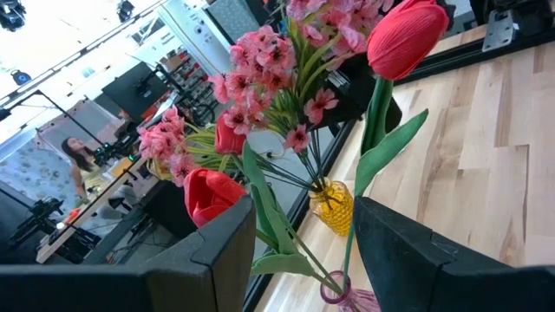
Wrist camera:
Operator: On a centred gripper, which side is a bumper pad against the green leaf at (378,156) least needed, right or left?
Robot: left
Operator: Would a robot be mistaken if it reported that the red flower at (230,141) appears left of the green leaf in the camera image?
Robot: no
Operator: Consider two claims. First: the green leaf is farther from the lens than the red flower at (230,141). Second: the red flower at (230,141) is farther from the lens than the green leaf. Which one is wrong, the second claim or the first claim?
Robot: the first claim
